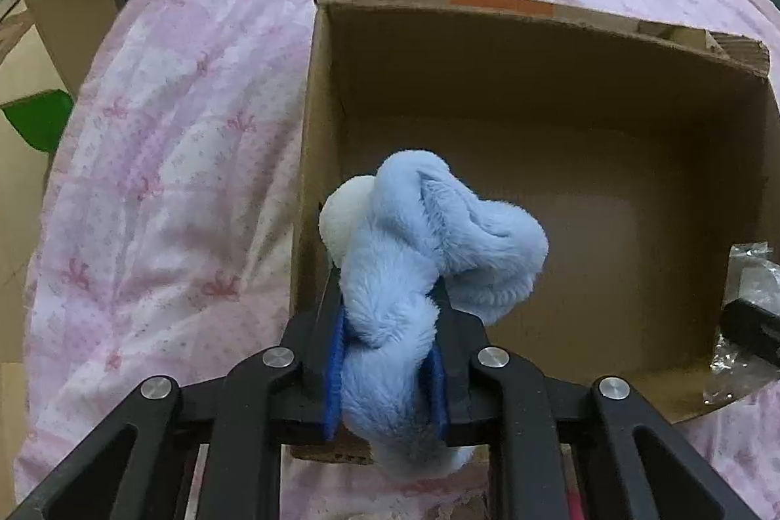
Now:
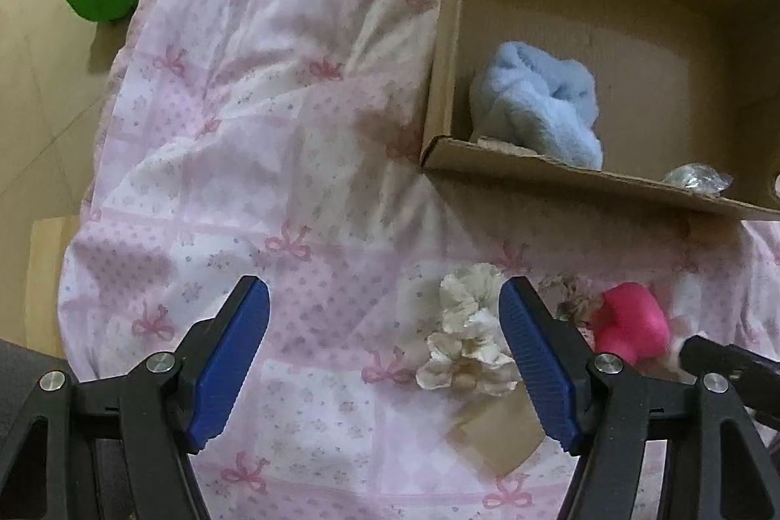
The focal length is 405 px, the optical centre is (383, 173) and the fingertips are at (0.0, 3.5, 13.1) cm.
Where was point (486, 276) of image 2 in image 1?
out of view
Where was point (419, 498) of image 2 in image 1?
out of view
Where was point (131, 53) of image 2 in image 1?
[39, 266]
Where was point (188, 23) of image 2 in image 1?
[85, 235]
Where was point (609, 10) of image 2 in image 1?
[533, 167]
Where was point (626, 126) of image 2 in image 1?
[565, 301]
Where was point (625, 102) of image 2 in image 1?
[563, 275]
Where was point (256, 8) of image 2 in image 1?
[148, 215]
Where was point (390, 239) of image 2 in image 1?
[293, 479]
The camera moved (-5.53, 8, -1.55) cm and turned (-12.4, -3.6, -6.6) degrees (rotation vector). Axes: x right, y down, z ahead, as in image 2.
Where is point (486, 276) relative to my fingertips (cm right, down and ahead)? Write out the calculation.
Same point in image 1: out of view, so can't triangulate
Depth ≈ 18.8 cm
Right of the camera ≈ 5.0 cm
Down from the camera ≈ 5.0 cm
From the fingertips = (right, down, depth) - fingertips = (5.0, 5.0, 18.8) - (0.0, 3.5, 13.1) = (5.0, 1.5, 5.7) cm
If I closed now, would that point be between the fingertips? no
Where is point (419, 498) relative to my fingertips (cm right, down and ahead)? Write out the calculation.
Same point in image 1: out of view, so can't triangulate
Depth ≈ 14.3 cm
Right of the camera ≈ 1.7 cm
Down from the camera ≈ 15.1 cm
From the fingertips = (right, down, depth) - fingertips = (1.7, 15.1, 14.3) - (0.0, 3.5, 13.1) = (1.7, 11.6, 1.2) cm
If I closed now, would that point be between the fingertips? no
